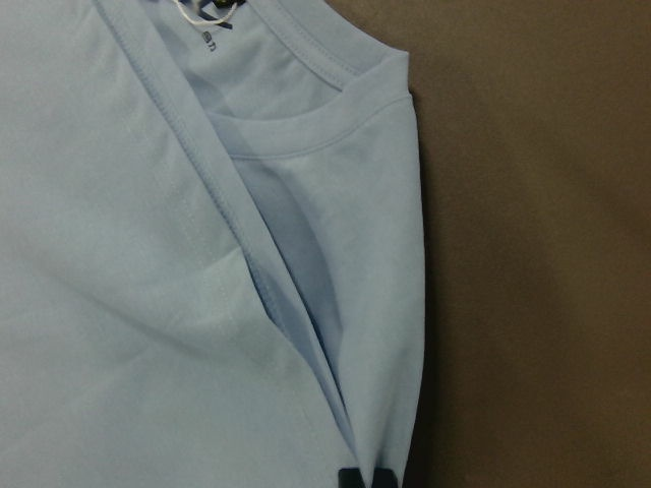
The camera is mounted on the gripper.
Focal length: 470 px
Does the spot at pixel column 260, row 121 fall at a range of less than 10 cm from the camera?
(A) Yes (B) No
(B) No
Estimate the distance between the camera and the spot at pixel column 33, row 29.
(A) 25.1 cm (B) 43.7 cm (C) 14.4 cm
(A) 25.1 cm
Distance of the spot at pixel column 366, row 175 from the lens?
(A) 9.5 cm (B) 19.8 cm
(B) 19.8 cm
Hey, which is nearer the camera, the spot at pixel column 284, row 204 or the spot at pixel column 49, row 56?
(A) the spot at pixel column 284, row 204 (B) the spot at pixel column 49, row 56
(A) the spot at pixel column 284, row 204
